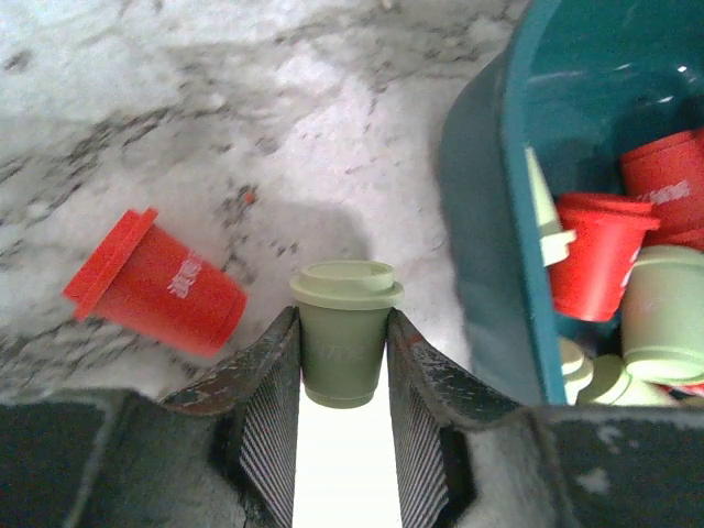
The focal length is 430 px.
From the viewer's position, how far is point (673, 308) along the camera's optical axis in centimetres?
14.7

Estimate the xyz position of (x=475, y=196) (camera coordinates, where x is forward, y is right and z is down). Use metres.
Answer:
(0.126, 0.036, -0.020)

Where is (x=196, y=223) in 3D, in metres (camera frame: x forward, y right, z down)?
(0.145, -0.052, -0.014)

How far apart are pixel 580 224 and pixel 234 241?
11.9 centimetres

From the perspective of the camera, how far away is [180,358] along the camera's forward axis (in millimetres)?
146

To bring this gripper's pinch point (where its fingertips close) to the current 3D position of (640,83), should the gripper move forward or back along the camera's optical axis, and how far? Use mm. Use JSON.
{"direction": "forward", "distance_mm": 28}

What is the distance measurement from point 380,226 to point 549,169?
73mm

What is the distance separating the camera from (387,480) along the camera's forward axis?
166mm

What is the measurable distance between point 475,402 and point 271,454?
50 millimetres

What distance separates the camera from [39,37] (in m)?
0.13

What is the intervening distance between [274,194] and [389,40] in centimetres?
7.1

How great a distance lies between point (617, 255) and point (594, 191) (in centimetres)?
4.1

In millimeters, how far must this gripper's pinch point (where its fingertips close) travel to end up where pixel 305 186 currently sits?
47

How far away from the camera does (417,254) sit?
164 mm

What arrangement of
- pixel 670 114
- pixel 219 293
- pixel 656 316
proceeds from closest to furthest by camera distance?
pixel 219 293
pixel 656 316
pixel 670 114

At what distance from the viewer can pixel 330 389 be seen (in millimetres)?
140

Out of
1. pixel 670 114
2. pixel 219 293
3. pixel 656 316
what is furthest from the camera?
pixel 670 114

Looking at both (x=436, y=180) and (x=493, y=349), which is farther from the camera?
(x=436, y=180)

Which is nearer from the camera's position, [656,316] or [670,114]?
[656,316]

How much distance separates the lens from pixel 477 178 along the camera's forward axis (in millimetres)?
122

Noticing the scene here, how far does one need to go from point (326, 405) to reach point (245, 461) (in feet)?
0.22

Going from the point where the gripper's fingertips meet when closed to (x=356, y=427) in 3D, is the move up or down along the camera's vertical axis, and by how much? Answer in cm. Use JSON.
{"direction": "down", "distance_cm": 4.3}

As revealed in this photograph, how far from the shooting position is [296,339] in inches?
5.07

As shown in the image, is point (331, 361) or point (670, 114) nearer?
point (331, 361)

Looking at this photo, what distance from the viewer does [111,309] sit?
0.11 meters

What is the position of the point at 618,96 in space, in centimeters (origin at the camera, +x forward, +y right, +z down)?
(17.6, 11.0, -7.0)

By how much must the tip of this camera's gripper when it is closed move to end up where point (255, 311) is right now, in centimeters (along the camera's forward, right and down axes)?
(0.1, -2.7, -0.2)
